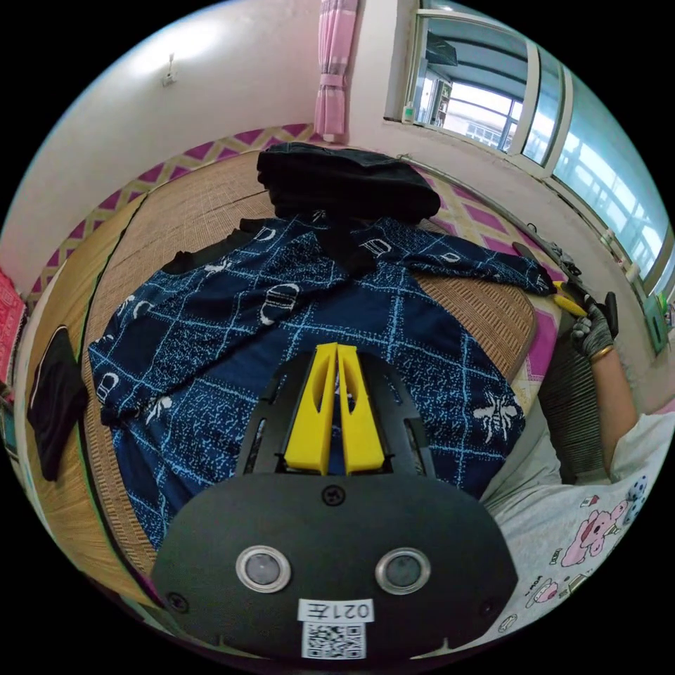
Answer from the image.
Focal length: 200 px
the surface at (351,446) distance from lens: 6.6 cm
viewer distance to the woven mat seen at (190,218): 37.9 cm
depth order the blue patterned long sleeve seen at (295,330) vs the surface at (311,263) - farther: the surface at (311,263)
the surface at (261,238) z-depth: 29.0 cm
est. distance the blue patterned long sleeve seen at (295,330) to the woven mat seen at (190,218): 51.5 cm
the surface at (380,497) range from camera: 4.5 cm
